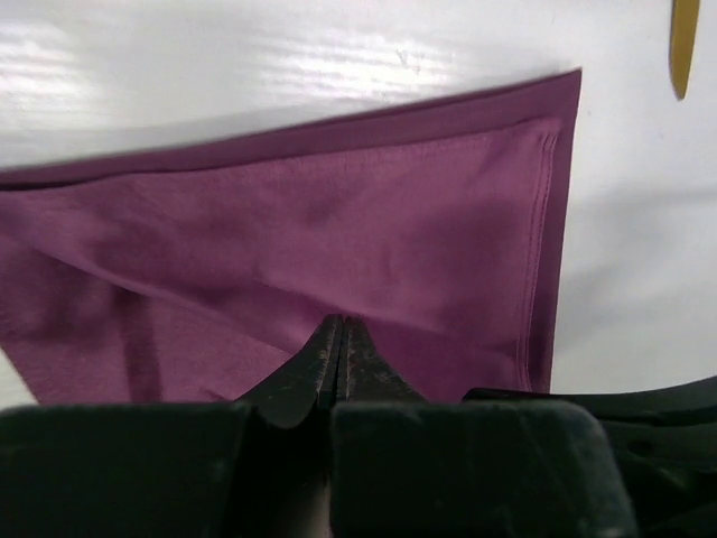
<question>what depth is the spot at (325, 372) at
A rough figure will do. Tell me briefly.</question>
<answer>4 inches from the camera.</answer>
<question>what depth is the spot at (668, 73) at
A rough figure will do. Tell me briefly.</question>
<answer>9 inches from the camera.</answer>
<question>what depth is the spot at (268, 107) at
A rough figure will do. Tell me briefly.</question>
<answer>6 inches from the camera.</answer>
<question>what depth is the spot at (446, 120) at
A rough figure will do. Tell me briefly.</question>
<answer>7 inches from the camera.</answer>
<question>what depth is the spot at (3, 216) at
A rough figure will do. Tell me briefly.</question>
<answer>5 inches from the camera.</answer>
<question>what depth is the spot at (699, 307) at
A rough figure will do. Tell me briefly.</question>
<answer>13 inches from the camera.</answer>
